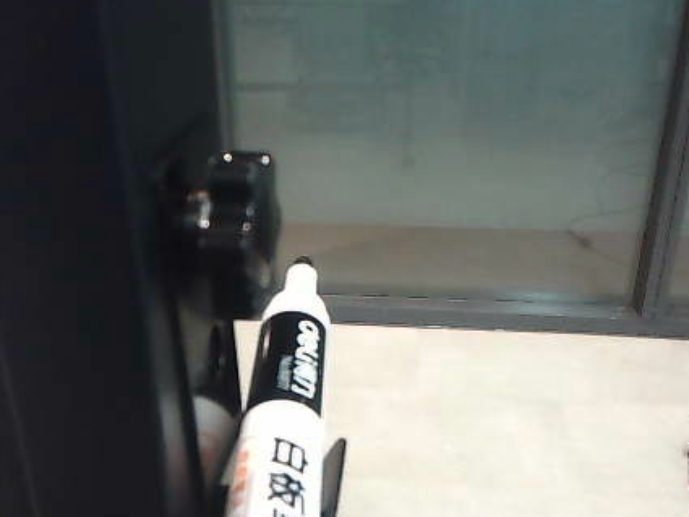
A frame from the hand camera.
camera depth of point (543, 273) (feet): 6.4
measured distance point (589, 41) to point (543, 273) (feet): 1.9
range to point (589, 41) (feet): 5.7
